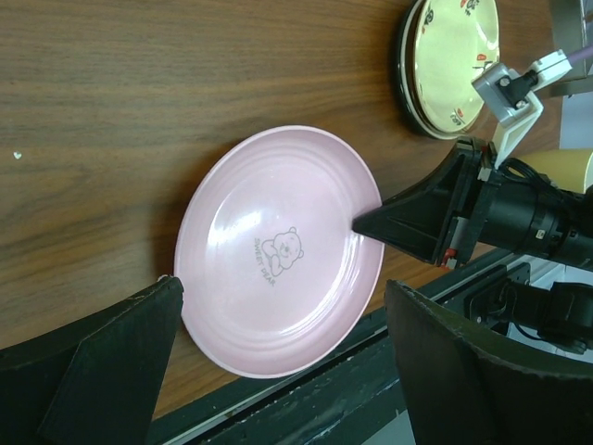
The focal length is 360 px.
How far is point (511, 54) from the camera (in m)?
0.508
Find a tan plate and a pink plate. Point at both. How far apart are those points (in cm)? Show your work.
Tan plate: pixel (456, 44), depth ≈ 38.1 cm
Pink plate: pixel (279, 277), depth ≈ 30.5 cm
Offset across the image ≈ 30.0 cm
Depth offset = 38.1 - 30.5 = 7.6 cm
Straight-line distance = √(offset across the image² + depth offset²) = √(30.0² + 7.6²) = 30.9 cm
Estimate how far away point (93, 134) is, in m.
0.214
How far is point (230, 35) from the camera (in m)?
0.257
